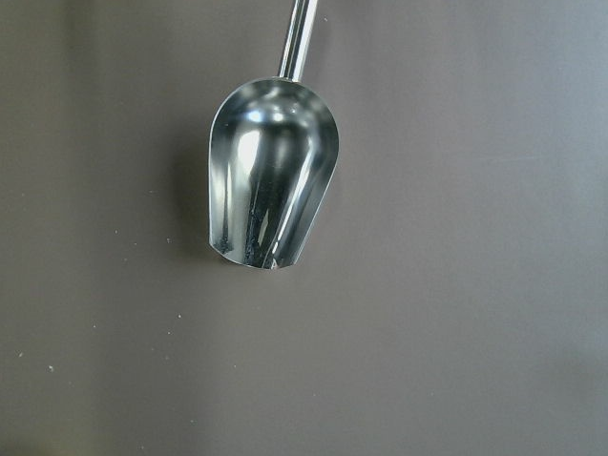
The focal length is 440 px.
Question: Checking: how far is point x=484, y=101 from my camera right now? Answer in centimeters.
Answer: approx. 36.5cm

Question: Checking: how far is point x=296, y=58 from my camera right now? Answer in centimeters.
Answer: approx. 31.7cm

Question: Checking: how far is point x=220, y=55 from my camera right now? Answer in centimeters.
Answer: approx. 36.4cm

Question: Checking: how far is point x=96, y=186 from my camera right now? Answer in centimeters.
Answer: approx. 36.1cm

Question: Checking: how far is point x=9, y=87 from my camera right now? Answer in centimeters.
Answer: approx. 36.2cm

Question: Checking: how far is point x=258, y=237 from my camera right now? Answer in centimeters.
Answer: approx. 34.5cm

